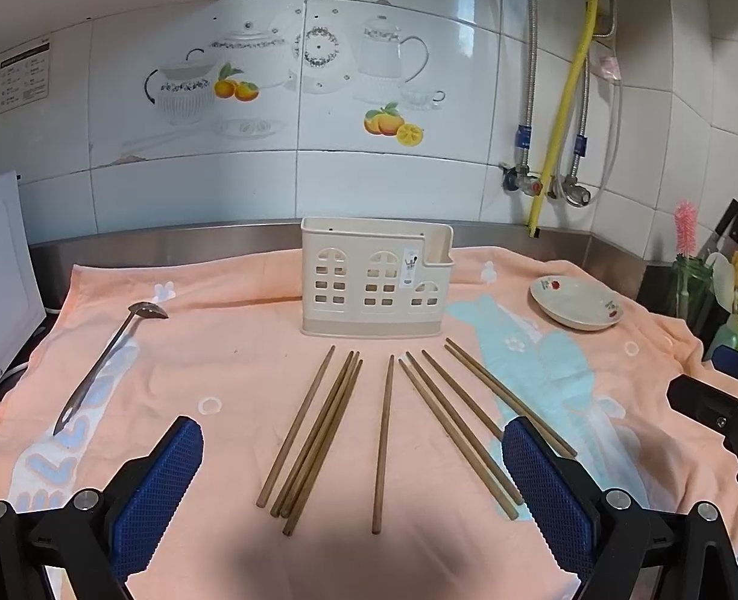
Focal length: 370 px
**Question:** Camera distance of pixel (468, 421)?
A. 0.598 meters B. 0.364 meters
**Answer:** B

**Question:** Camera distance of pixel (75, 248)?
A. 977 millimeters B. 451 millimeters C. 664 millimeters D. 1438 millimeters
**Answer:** B

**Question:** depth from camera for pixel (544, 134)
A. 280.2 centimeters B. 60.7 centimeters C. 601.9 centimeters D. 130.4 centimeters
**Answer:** B

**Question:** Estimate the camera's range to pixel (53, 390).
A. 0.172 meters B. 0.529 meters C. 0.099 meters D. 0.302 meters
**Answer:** D

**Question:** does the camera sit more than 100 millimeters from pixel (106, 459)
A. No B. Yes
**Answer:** B

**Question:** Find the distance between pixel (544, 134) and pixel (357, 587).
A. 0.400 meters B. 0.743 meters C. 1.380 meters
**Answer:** B

